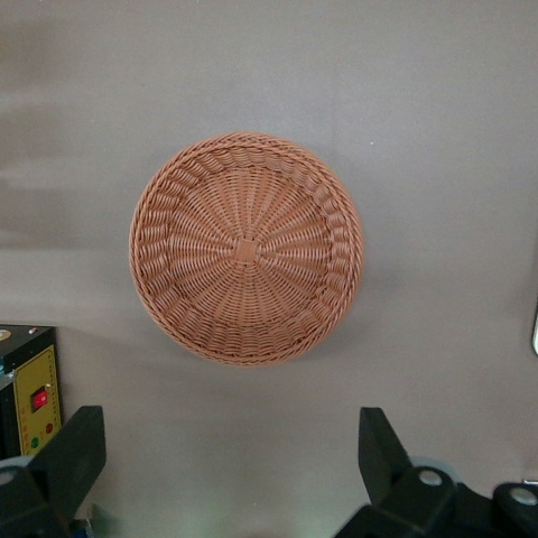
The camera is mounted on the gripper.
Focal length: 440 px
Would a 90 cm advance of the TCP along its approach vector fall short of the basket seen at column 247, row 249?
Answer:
no
